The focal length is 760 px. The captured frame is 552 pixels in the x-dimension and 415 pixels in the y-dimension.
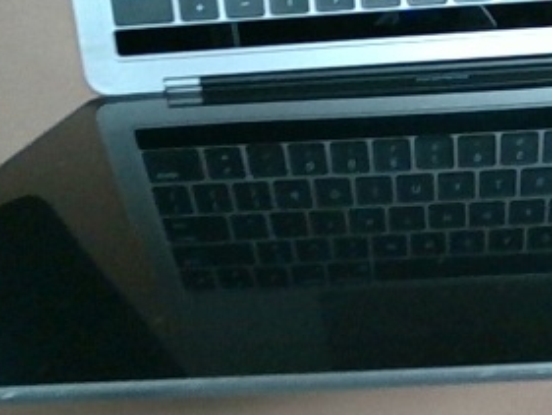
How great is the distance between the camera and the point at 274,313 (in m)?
0.171

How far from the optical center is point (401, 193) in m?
0.221

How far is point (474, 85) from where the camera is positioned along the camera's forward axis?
0.991 feet

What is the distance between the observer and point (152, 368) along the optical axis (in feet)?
0.514

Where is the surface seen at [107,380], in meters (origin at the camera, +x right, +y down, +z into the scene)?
(-0.032, 0.034, 0.155)

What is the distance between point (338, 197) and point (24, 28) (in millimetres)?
189

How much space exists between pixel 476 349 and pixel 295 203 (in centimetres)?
8.8

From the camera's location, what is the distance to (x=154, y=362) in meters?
0.158

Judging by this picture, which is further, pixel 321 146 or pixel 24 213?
pixel 321 146

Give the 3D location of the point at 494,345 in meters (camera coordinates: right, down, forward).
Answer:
(0.043, 0.027, 0.147)

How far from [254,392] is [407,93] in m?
0.185

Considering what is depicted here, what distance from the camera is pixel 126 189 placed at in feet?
0.812

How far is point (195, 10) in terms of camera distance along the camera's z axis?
324 mm

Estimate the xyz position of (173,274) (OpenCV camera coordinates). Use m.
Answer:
(-0.024, 0.016, 0.193)

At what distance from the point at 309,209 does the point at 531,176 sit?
0.219 feet

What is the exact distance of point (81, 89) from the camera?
1.139 ft

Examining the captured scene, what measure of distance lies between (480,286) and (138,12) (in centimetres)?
21.4

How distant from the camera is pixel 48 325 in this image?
0.582 feet

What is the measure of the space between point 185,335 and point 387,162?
10.2cm
